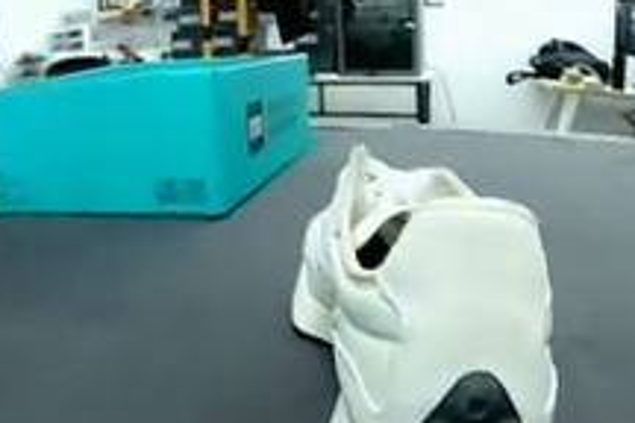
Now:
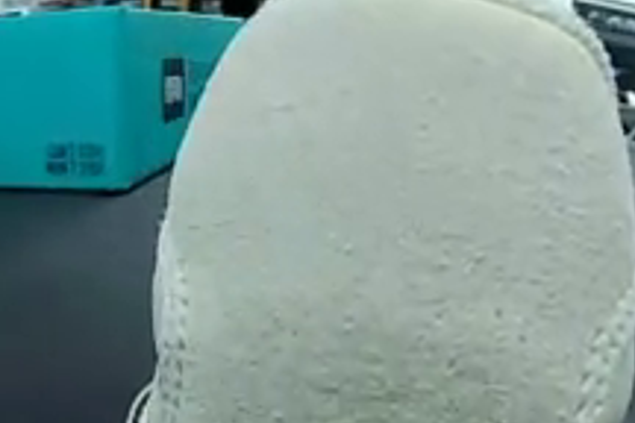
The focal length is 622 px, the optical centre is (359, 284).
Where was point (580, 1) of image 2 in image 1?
out of view
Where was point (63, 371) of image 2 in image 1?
[209, 348]
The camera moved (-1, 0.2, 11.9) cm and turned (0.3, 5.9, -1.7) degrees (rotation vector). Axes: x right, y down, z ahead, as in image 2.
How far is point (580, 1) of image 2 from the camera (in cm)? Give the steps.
Same point in image 1: out of view, so can't triangulate
Depth by eye ~ 275.6 cm
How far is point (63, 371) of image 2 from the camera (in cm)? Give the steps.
Same point in image 1: (209, 348)
Lens distortion: too large to triangulate
Depth by eye ~ 21.1 cm
